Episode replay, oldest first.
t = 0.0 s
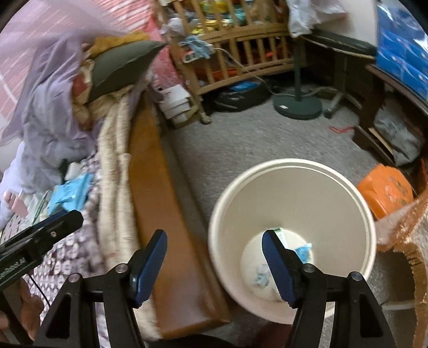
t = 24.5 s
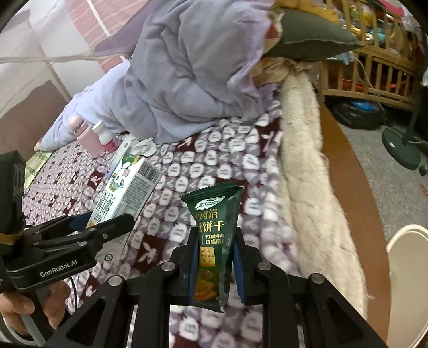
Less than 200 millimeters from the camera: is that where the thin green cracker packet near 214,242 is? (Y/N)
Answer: Y
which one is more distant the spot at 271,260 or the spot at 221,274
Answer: the spot at 271,260
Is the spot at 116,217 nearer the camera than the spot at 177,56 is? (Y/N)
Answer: Y
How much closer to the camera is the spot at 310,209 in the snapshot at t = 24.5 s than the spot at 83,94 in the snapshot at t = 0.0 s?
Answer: 123 millimeters
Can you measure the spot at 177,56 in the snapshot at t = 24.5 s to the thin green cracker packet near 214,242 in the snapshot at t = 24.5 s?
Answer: 292 millimeters
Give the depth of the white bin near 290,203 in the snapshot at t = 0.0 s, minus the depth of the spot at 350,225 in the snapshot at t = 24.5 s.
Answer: 219 millimeters
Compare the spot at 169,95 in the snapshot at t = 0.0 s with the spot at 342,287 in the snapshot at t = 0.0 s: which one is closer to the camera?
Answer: the spot at 342,287 in the snapshot at t = 0.0 s
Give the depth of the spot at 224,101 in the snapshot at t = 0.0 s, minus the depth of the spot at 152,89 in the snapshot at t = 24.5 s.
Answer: 750 millimeters
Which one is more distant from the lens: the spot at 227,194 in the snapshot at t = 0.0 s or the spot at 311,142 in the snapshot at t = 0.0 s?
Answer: the spot at 311,142 in the snapshot at t = 0.0 s
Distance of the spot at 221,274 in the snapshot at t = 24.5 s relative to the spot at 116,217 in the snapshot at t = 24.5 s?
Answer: 114 millimeters
